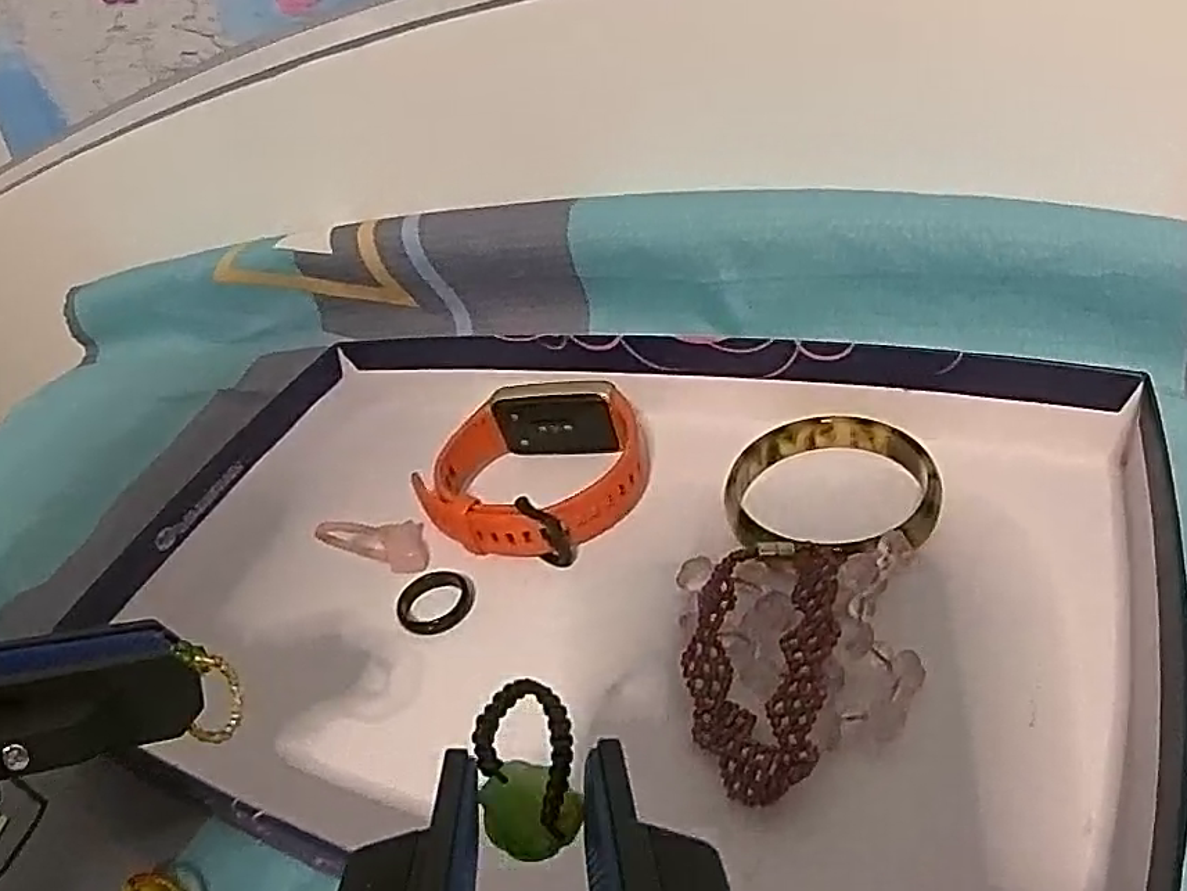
By the rule that equal-sized things look smaller with distance, which of two equal-sized objects at these positions would seem smallest, the watch or the green stone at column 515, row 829?
the watch
Would a depth camera at this viewpoint give the green stone a lesser depth reading than the watch?
yes
